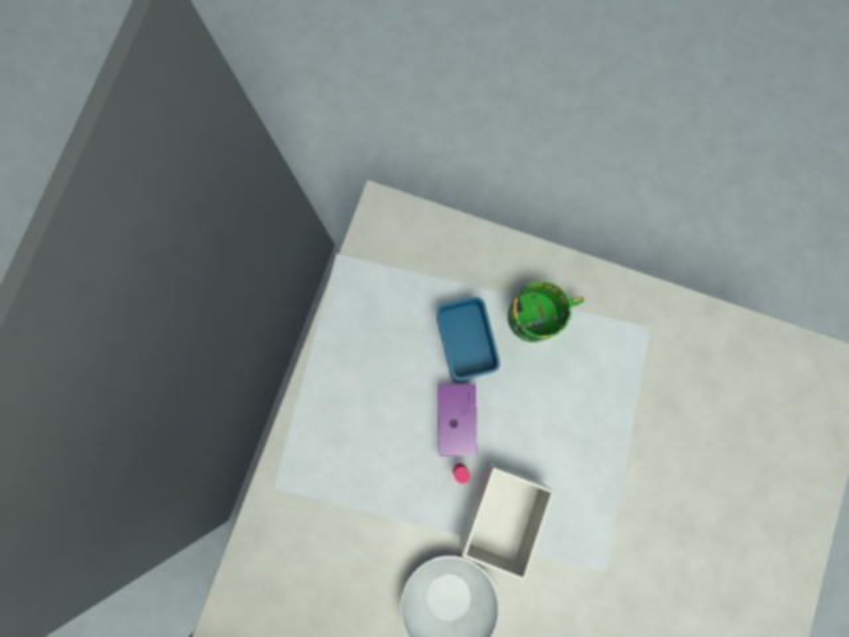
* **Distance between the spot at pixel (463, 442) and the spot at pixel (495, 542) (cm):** 18.6 cm
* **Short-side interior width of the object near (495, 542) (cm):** 9.7 cm
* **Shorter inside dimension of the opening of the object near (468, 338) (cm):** 7.8 cm
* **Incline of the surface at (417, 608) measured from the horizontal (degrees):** 37°
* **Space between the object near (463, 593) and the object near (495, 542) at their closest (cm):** 1.1 cm
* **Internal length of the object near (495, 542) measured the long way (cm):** 14.0 cm
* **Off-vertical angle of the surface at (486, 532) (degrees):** 90°
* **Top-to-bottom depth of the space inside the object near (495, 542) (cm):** 9.0 cm
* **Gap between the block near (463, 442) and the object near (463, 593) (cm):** 16.3 cm
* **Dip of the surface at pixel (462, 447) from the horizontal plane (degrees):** 0°
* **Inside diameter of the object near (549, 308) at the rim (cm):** 9.2 cm
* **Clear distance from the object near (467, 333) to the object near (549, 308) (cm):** 4.0 cm
